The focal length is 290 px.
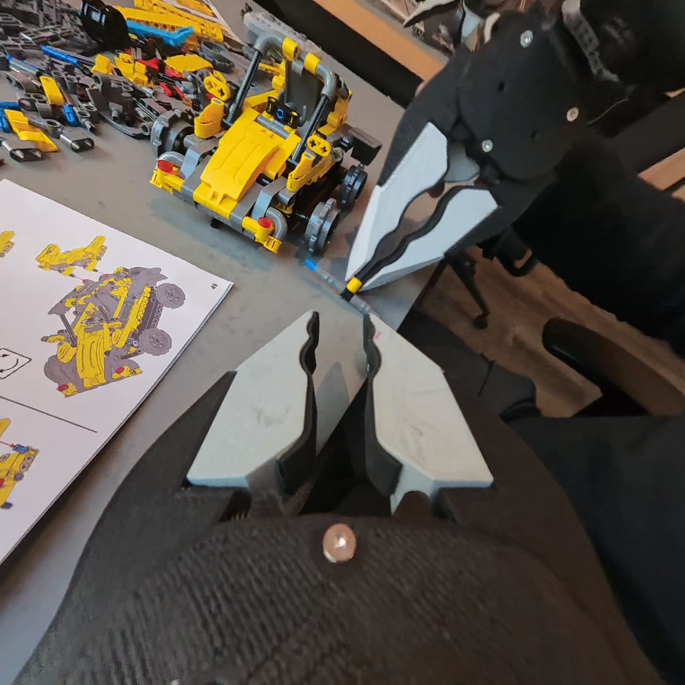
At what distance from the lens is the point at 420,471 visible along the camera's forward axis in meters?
0.065

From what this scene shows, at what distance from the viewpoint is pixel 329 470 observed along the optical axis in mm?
142

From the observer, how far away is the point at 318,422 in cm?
15.1

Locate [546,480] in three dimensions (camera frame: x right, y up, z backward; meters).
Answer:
(0.045, -0.031, -0.064)

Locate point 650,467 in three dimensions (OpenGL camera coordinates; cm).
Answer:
(17.4, -7.1, -16.3)

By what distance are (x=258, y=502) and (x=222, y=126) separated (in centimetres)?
22.8

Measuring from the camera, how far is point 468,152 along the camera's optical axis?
17.2 centimetres

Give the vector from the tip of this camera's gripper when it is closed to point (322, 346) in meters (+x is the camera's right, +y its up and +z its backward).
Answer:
(-0.012, -0.018, -0.026)

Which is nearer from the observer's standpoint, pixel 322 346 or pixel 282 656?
pixel 282 656

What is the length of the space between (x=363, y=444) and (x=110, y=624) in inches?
4.94

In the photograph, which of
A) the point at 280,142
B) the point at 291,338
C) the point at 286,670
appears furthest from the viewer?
the point at 280,142

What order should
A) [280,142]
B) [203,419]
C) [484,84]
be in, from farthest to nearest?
[280,142] → [484,84] → [203,419]

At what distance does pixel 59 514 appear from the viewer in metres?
0.098

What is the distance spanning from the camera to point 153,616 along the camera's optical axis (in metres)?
0.042

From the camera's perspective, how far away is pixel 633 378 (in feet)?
1.200

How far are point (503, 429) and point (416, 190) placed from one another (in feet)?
0.494

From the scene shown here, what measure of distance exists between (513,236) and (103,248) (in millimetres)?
1150

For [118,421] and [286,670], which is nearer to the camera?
[286,670]

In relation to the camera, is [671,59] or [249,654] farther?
[671,59]

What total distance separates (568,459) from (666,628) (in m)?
0.090

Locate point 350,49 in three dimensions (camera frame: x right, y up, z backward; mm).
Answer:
(15, 566, -555)

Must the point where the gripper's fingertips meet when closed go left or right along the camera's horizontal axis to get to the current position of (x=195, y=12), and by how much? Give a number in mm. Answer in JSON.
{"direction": "left", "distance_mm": 204}

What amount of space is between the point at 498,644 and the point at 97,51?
1.471ft

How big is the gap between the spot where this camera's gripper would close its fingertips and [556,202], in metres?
0.241

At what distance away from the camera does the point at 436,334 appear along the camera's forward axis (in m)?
0.372

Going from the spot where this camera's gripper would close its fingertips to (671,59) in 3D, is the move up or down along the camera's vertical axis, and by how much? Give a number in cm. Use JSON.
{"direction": "up", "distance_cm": 7.0}

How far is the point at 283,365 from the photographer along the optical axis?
0.097 meters
